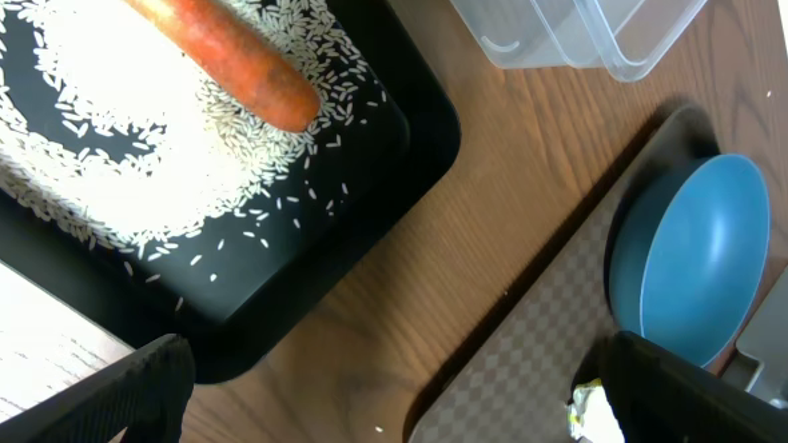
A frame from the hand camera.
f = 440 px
Would taping a card over the right half of the image leave the pale blue bowl at <693, 235> mostly uncovered?
A) no
B) yes
A)
Is the black tray at <233, 331>'s pixel x-coordinate less than half the image width?
A) no
B) yes
B)
Would turning the camera left reduce the error in centring the pale blue bowl at <693, 235>?
A) no
B) yes
A)
